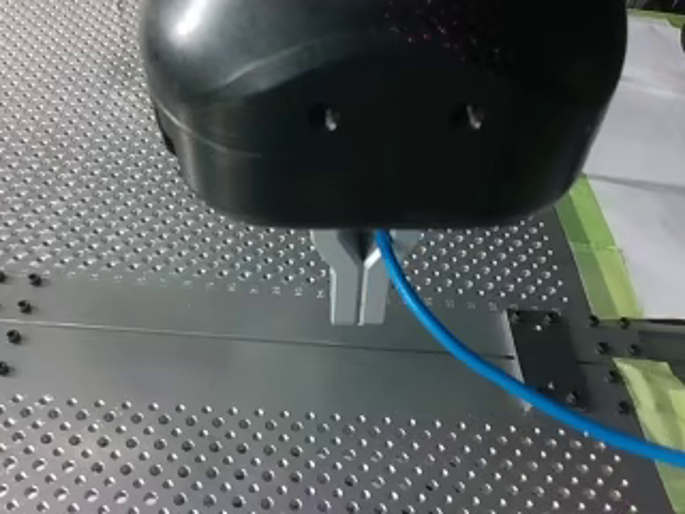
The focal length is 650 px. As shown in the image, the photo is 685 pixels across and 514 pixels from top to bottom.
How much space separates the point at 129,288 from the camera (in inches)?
21.98

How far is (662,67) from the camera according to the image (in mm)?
998

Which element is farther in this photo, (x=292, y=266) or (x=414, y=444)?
(x=292, y=266)

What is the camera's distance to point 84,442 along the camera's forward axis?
18.01 inches

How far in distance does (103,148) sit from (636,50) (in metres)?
0.792

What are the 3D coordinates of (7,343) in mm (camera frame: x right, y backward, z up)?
(-265, -503, -69)

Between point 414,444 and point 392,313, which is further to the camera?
point 392,313

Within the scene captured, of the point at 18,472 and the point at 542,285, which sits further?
the point at 542,285

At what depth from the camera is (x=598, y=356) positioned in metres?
0.581

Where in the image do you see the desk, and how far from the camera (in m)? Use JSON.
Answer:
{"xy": [65, 161], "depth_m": 0.657}

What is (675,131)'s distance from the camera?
0.876 meters

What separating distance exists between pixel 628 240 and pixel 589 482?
0.970 feet

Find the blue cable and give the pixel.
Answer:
(493, 375)

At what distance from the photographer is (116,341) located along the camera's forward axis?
1.702 ft

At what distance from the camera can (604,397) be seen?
553mm

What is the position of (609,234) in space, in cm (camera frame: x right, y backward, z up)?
(27.7, -69.7, 2.3)

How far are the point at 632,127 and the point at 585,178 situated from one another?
0.523ft

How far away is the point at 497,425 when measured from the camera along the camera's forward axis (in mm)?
520

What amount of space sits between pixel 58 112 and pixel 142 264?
0.816 feet
